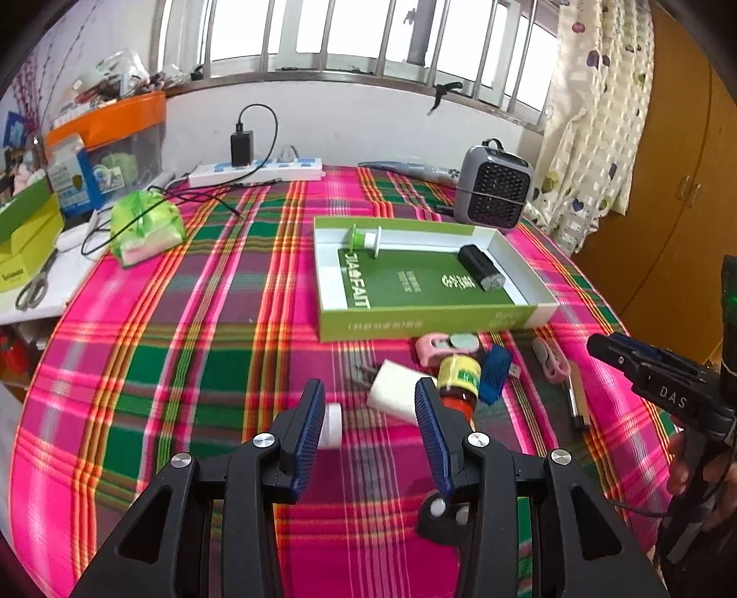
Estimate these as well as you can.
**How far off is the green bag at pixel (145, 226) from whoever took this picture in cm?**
24.1 cm.

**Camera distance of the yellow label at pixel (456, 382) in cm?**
17.3 cm.

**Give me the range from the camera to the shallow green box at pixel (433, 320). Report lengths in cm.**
22.0 cm.

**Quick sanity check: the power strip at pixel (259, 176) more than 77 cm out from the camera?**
No.

